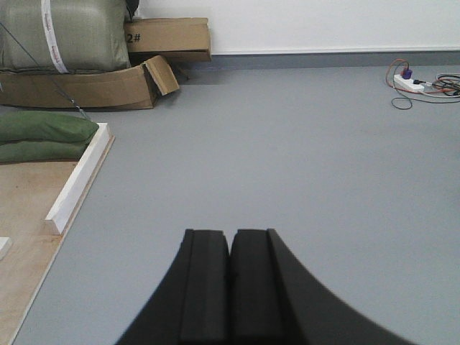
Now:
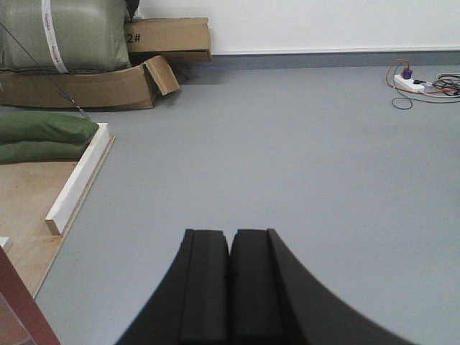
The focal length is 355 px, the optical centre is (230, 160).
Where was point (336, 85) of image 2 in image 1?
[335, 85]
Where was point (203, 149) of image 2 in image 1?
[203, 149]
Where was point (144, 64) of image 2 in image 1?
[143, 64]
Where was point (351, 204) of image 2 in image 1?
[351, 204]
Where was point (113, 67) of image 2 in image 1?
[113, 67]
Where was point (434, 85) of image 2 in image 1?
[434, 85]
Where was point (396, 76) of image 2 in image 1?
[396, 76]
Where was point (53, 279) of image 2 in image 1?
[53, 279]
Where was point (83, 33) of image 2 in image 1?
[83, 33]
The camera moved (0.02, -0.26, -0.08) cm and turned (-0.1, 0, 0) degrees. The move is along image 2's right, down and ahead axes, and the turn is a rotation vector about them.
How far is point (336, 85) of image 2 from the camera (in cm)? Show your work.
In image 1: (335, 85)
Lens distortion: small
With the camera's turn undone = (335, 85) rotated by (0.1, 0, 0) degrees = (335, 84)
Shift in x = 335 - 336 = -1 px, too small to triangulate
Depth ~ 230.8 cm
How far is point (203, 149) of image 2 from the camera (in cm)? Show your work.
In image 1: (203, 149)
Lens distortion: small
With the camera's turn undone = (203, 149) rotated by (0.1, 0, 0) degrees = (203, 148)
Shift in y = 148 - 149 = -1 px, too small to triangulate
Depth ~ 175.8 cm
